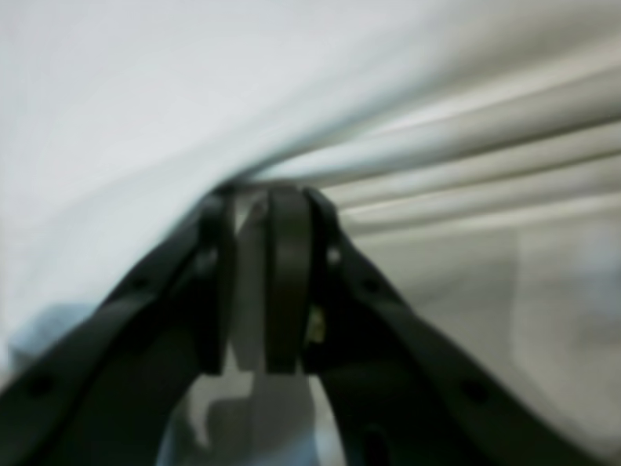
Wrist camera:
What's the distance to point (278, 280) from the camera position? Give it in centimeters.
9.3 cm from the camera.
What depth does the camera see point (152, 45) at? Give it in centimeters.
Looks like 11.9 cm.
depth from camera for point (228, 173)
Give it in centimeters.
About 11.5 cm.
